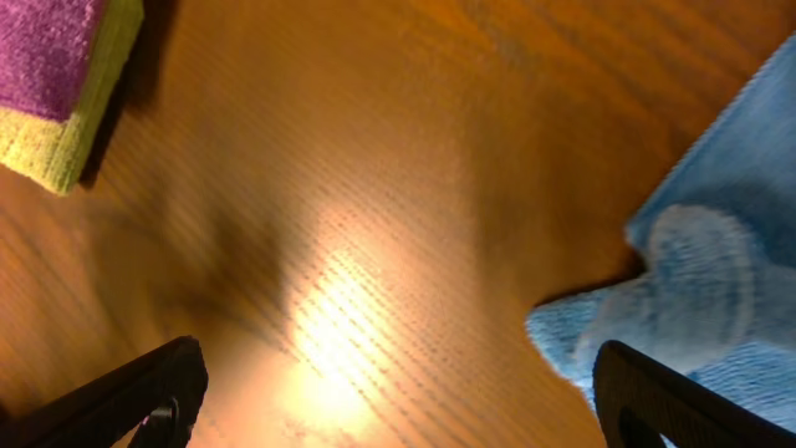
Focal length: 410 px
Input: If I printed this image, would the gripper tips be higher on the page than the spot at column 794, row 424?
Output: Yes.
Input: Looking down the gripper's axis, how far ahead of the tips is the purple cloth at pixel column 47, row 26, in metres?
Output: Approx. 0.141 metres.
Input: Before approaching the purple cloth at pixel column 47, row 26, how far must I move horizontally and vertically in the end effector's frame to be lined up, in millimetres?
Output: The sideways and vertical offset from the gripper's axis to the purple cloth at pixel column 47, row 26 is 167 millimetres left and 77 millimetres up.
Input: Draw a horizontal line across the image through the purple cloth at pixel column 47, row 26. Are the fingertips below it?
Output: Yes.
